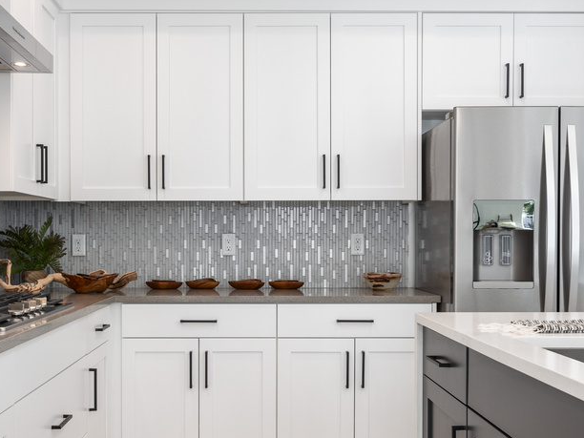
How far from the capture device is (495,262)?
9.24 feet

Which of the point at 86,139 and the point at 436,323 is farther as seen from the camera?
the point at 86,139

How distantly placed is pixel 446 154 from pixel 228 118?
1043 millimetres

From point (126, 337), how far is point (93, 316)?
41 cm

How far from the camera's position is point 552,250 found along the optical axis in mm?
2720

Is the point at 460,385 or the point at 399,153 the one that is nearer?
the point at 460,385

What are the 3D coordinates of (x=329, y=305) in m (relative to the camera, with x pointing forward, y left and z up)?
(2.86, -0.17, -0.40)

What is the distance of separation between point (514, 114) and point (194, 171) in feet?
4.86

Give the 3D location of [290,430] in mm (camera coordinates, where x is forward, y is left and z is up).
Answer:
(2836, 8, -977)

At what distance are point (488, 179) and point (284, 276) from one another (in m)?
1.19

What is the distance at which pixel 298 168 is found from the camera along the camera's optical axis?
3.09m

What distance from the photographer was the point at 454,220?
277 cm

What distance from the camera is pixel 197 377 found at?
9.17 feet

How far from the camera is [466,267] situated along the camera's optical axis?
2.75m

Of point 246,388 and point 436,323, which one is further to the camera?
point 246,388

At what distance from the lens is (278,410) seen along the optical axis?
112 inches

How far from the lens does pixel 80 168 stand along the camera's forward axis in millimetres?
3028

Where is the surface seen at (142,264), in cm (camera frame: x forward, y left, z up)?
(333, 81, -25)

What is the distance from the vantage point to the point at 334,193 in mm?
3100

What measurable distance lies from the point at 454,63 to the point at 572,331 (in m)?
1.98

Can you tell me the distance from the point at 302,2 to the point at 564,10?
4.22 ft
